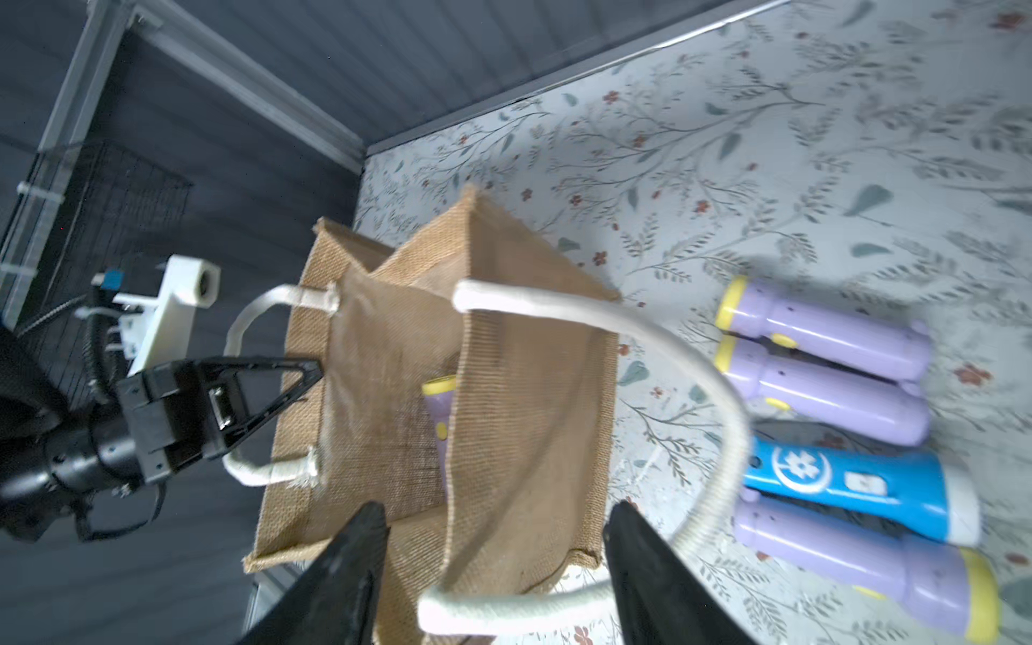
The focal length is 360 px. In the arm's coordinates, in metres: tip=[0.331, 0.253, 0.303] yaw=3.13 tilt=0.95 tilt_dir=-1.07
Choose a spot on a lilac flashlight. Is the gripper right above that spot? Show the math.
Lilac flashlight: at (868, 406)
Where the gripper would land: (683, 471)
Error right in the picture: about 0.126 m
Error up in the picture: about 0.043 m
Picture right, in the arm's axes = (cos(yaw), sin(yaw)) = (cos(3.13), sin(3.13)) = (-1.000, 0.012)
Picture up, in the arm's axes = (-sin(yaw), cos(yaw)) = (-0.012, -1.000)
Move = error right * picture right + error up * picture up = 0.126 * (-1.000, 0.012) + 0.043 * (-0.012, -1.000) = (-0.127, -0.041) m
New position = tip + move = (0.331, 0.253) + (-0.127, -0.041) = (0.204, 0.212) m
Distance to move = sqrt((-0.127)^2 + (-0.041)^2) = 0.133 m
Lined up (within 0.02 m)? 0.133 >= 0.02, so no
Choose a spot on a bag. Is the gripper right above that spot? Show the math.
Bag: at (521, 516)
Where the gripper would land: (683, 471)
Error right in the picture: about -0.062 m
Error up in the picture: about -0.019 m
Picture right, in the arm's axes = (cos(yaw), sin(yaw)) = (cos(3.13), sin(3.13)) = (-1.000, 0.012)
Picture up, in the arm's axes = (-sin(yaw), cos(yaw)) = (-0.012, -1.000)
Move = error right * picture right + error up * picture up = -0.062 * (-1.000, 0.012) + (-0.019) * (-0.012, -1.000) = (0.062, 0.018) m
New position = tip + move = (0.331, 0.253) + (0.062, 0.018) = (0.393, 0.271) m
Distance to move = sqrt(0.062^2 + 0.018^2) = 0.065 m
Lined up (within 0.02 m)? 0.065 >= 0.02, so no
